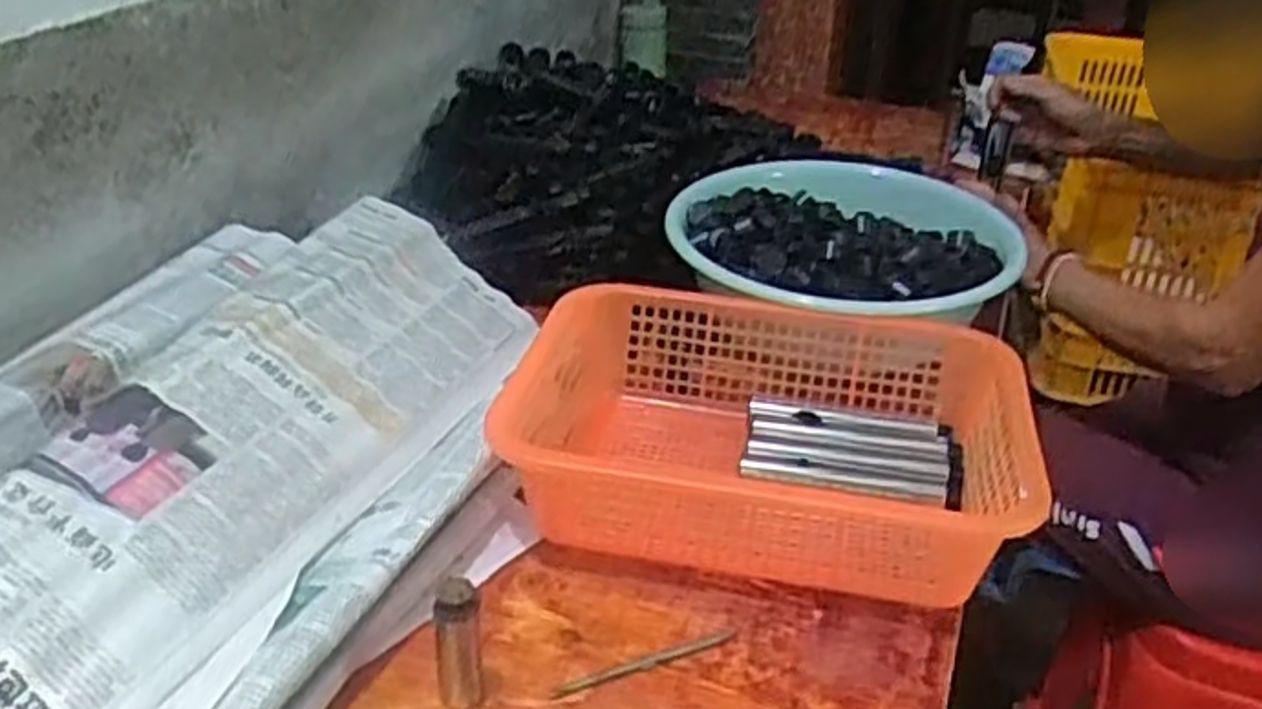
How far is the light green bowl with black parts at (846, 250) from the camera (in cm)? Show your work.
Opposite edges: (663, 218), (1027, 255)
Physical size ≈ 32.3 cm
Size in pixels = sqrt((1027 - 663)^2 + (255 - 218)^2) = 366 px
Focal length ≈ 1070 px
Depth = focal length * physical size / size in pixels = 1070 * 32.3 / 366 = 94.4 cm
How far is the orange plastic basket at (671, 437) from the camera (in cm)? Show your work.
Opposite edges: (490, 405), (1050, 498)
Physical size ≈ 39.1 cm
Size in pixels = sqrt((1050 - 490)^2 + (498 - 405)^2) = 568 px
Depth = focal length * physical size / size in pixels = 1070 * 39.1 / 568 = 73.7 cm
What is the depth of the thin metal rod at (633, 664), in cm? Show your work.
Opposite edges: (551, 694), (735, 634)
Physical size ≈ 11.4 cm
Size in pixels = sqrt((735 - 551)^2 + (694 - 634)^2) = 194 px
Depth = focal length * physical size / size in pixels = 1070 * 11.4 / 194 = 62.9 cm
